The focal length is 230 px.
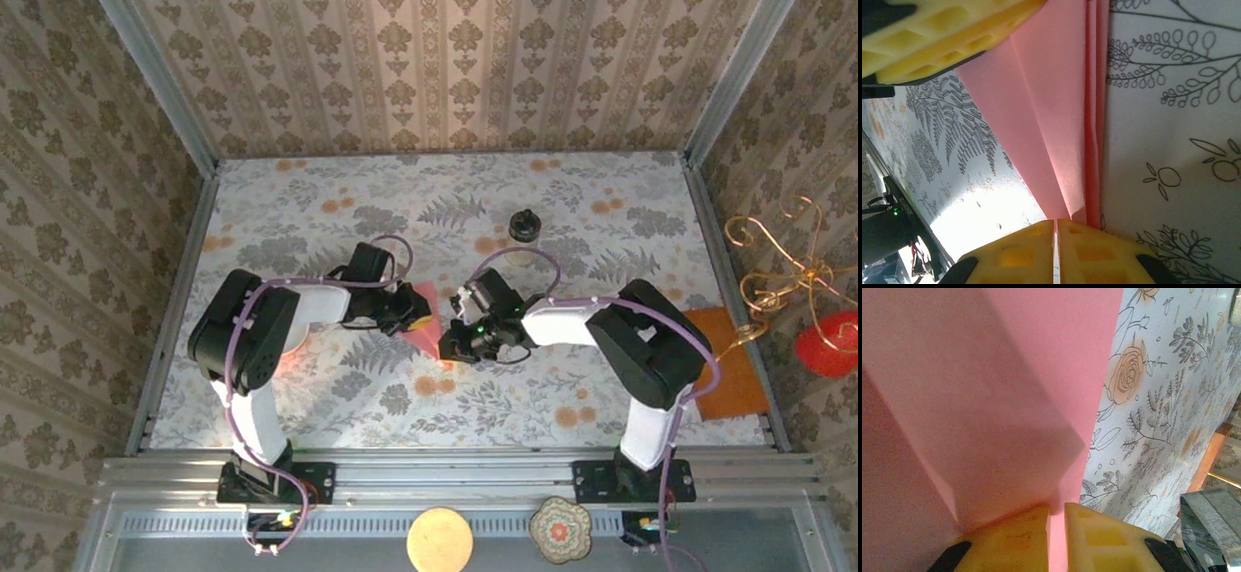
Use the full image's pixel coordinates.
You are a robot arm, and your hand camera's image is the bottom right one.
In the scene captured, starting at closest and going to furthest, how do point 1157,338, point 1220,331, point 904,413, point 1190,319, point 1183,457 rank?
1. point 904,413
2. point 1157,338
3. point 1190,319
4. point 1220,331
5. point 1183,457

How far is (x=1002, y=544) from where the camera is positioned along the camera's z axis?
63 mm

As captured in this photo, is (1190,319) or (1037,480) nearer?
(1037,480)

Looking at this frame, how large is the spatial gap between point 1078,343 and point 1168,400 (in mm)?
114

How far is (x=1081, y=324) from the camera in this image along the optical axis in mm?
69

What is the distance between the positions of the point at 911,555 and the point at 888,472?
0.084 ft

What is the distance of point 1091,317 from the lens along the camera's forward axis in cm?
7.1

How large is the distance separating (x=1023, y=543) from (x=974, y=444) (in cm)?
3.0

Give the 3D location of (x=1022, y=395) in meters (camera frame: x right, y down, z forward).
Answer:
(-0.008, -0.009, 0.063)

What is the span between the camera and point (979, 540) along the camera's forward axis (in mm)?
64

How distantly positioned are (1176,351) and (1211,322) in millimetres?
59

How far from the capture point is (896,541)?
0.175 ft

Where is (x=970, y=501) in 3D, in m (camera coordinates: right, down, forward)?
(-0.023, 0.020, 0.064)

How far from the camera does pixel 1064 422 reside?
0.262 ft

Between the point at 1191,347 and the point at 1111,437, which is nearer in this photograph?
the point at 1111,437

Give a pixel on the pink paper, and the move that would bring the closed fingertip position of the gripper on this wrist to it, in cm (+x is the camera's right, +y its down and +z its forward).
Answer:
[992, 377], offset (-1.6, -4.7, -3.9)

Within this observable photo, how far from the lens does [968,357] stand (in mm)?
49

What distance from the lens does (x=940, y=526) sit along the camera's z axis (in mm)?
60
